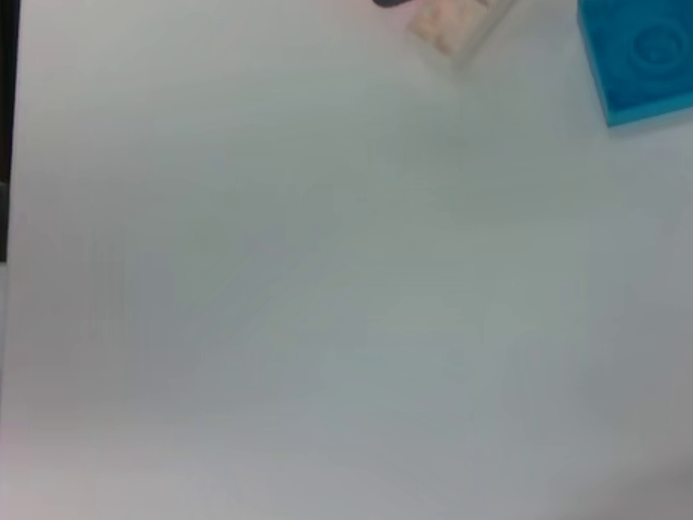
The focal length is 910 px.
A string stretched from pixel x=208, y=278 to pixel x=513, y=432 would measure 8.6 centimetres.
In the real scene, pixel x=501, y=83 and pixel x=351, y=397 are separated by 8.9 centimetres, point to point.
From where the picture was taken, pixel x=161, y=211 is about 24.5 centimetres away.
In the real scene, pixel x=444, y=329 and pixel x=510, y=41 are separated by 7.8 centimetres, point to point.
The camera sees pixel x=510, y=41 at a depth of 23.5 centimetres.
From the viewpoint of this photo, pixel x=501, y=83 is 23.3 centimetres away.
